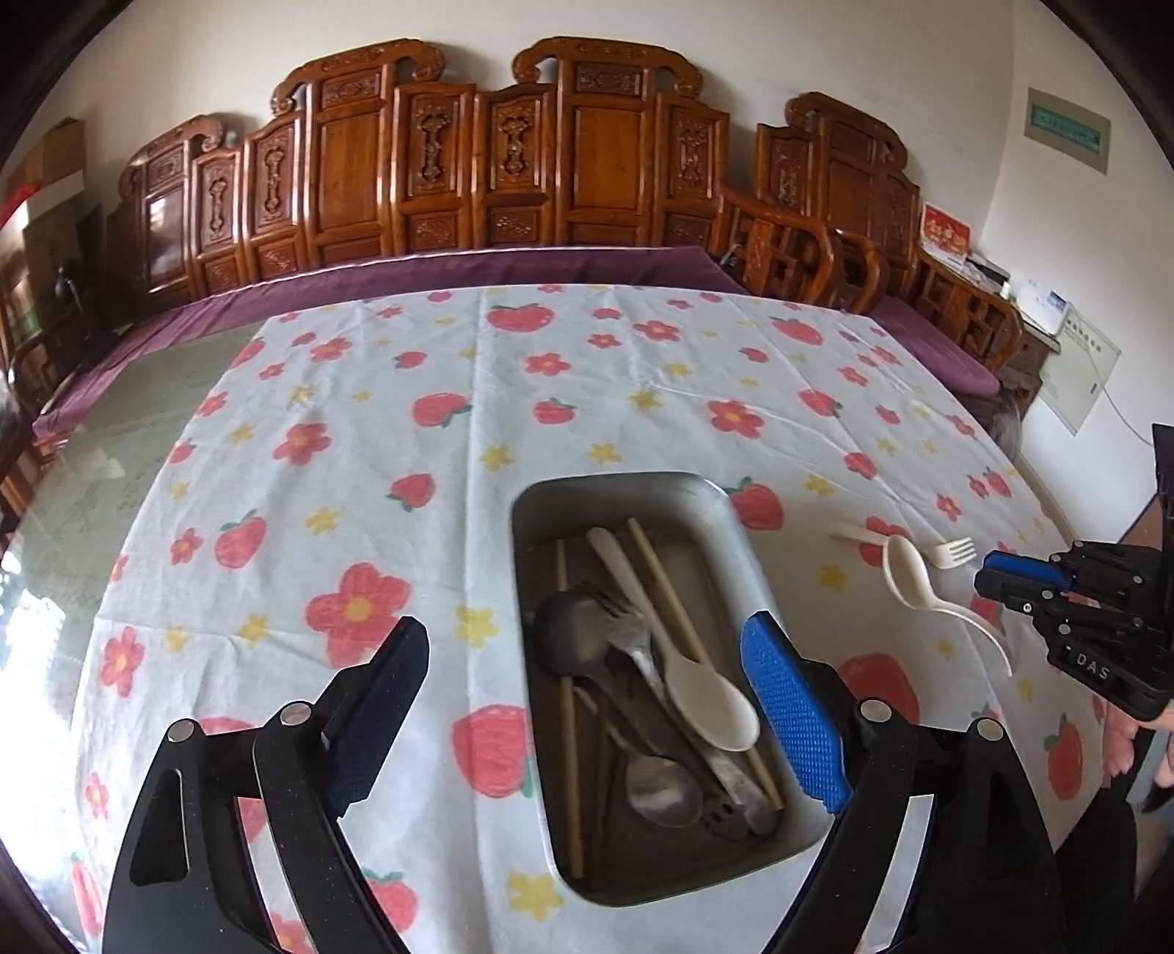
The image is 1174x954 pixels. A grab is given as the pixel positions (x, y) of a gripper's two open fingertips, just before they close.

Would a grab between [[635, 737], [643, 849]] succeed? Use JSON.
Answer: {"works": false, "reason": "slips"}

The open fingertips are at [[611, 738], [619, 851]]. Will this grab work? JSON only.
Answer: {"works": false, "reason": "slips"}

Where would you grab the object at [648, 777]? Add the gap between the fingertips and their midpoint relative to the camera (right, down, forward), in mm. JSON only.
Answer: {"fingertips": [[660, 735], [671, 846]], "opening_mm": 58, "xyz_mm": [38, 138, 180]}

